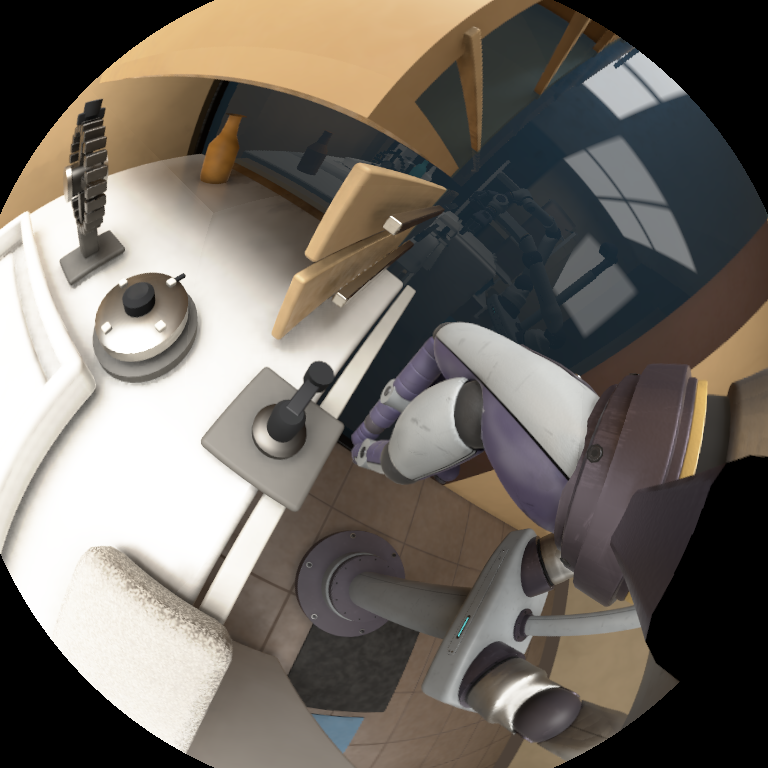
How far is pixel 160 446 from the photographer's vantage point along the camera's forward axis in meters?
0.158

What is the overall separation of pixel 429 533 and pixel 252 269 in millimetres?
1460

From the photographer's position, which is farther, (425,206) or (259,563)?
(259,563)

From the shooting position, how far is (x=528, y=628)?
297 mm

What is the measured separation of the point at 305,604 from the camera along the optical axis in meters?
0.710

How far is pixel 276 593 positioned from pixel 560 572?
99.7 centimetres

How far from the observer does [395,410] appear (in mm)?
159

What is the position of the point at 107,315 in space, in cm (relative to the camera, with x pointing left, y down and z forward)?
(26.2, -6.5, 12.9)

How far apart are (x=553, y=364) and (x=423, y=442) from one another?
53mm

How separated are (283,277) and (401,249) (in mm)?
243

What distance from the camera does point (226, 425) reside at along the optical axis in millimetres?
195

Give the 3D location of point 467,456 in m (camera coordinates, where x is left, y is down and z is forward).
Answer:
(-0.030, 0.026, 0.085)

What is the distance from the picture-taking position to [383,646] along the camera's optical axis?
0.750 metres

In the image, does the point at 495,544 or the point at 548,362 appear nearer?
the point at 548,362

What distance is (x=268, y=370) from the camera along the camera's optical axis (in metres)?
0.245

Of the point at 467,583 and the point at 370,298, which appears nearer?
the point at 370,298

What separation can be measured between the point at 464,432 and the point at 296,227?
1.711ft

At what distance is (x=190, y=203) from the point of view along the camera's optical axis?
11.49 inches

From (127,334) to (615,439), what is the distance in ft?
0.987

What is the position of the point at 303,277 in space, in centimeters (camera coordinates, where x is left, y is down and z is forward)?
(7.1, -9.3, 20.1)

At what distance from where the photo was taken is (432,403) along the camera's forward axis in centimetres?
8.7

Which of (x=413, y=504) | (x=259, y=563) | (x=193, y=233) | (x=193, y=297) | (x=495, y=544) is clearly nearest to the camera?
(x=193, y=297)

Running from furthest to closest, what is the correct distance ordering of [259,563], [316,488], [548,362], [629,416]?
[316,488] > [259,563] > [548,362] > [629,416]
